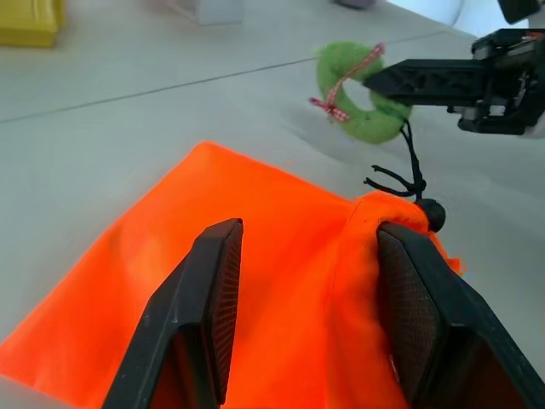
Query: Is it the case that the lime-green tag at (357, 123) is closer to the camera than point (455, 279)? (yes/no)
Result: no
Query: Which has the larger depth value, point (437, 313) or point (183, 168)? Use a full sentence.
Result: Between point (437, 313) and point (183, 168), the more distant from the lens is point (183, 168).
Query: Depth estimate for point (351, 296), please. Use a full sentence.
Result: In this image, the depth of point (351, 296) is roughly 3.3 inches.
Query: what is distance of point (53, 29) to the camera
Use a full sentence.
Result: From where the picture was taken, point (53, 29) is about 11.4 inches away.
Query: distance from camera to point (22, 380)? Use a full sentence.
Result: From the lens, point (22, 380) is about 4.7 inches away.
